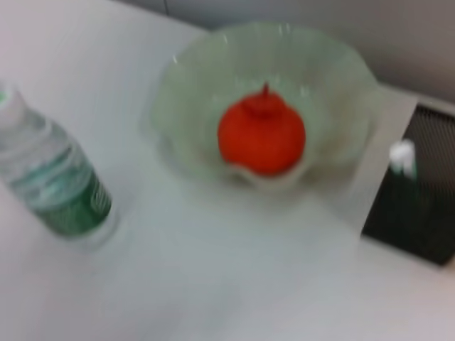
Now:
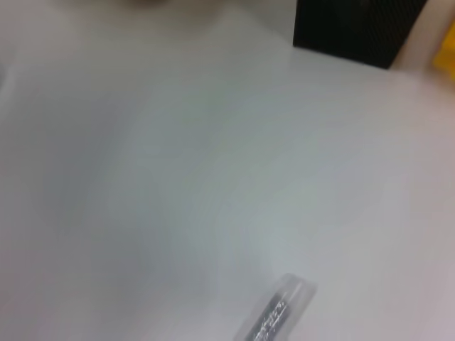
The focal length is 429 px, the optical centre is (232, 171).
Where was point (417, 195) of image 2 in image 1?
out of view
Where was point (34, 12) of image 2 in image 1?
[154, 179]
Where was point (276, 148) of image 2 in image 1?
[341, 328]
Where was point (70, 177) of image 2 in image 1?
[158, 321]
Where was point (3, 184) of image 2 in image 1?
[101, 318]
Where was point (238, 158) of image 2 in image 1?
[306, 331]
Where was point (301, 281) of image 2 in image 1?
out of view
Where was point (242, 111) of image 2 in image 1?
[313, 288]
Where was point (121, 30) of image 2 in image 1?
[220, 204]
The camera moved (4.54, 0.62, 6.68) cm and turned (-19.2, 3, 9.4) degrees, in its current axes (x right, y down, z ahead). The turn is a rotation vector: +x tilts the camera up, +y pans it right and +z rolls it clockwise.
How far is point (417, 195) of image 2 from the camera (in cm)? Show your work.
Same point in image 1: out of view, so can't triangulate
Depth ≈ 28.0 cm
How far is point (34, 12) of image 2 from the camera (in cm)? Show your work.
Same point in image 1: (154, 179)
Lens distortion: small
Corrected for the turn = (154, 179) rotated by (19.2, -3, -9.4) degrees = (116, 46)
Parallax in x = 116 − 34 = 82 px
Pixels from centre = 116 − 232 = -116 px
Depth = (focal length × move right − pixels from centre × move ahead) ÷ parallax = (429 × 4.54 − (-116) × 6.68) ÷ 82 = (1947.66 − (-774.88)) ÷ 82 = 2722.54 ÷ 82 = 33.2 cm
